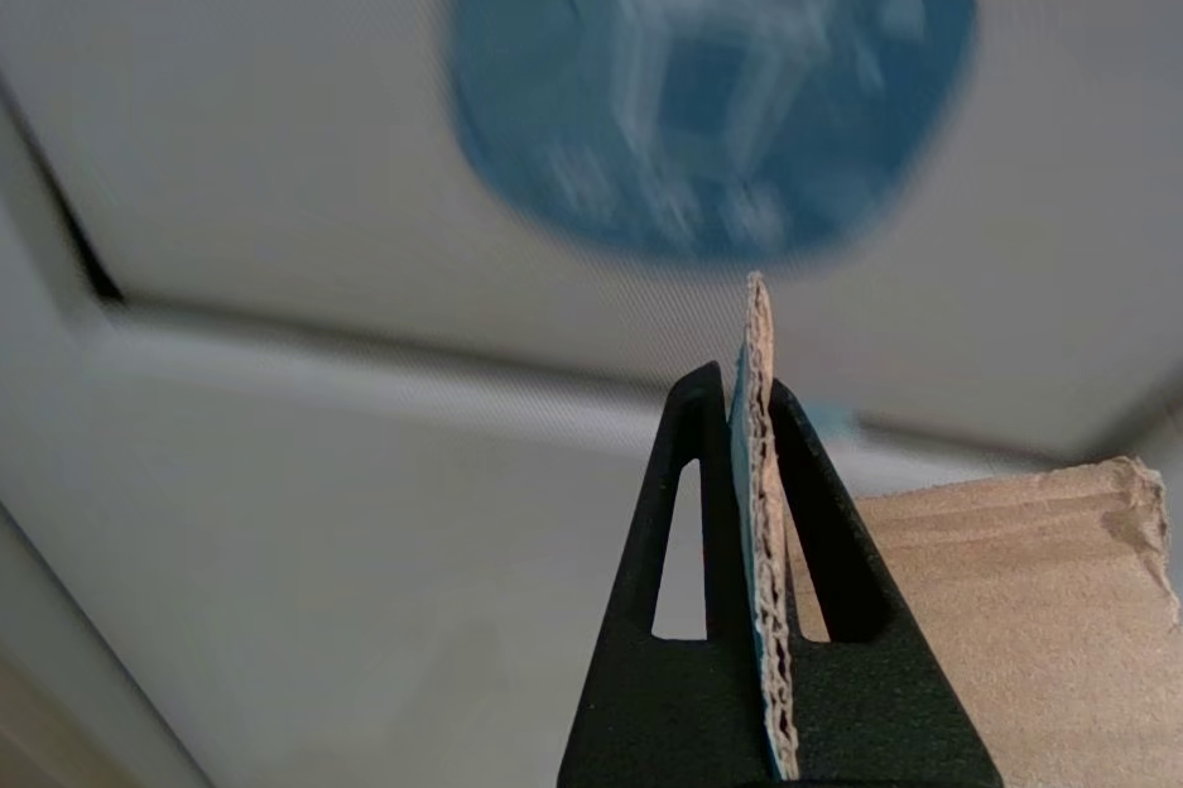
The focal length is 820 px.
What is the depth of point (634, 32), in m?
0.146
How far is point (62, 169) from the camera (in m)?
0.168
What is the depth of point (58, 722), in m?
0.359
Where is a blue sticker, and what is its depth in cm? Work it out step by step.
Pixel: (700, 100)
Endpoints: (453, 113), (939, 113)
Apparent size = 939 - 453 = 486 px
Physical size: about 9.5 cm
Depth = focal length * physical size / apparent size = 820 * 9.5 / 486 = 16.0 cm
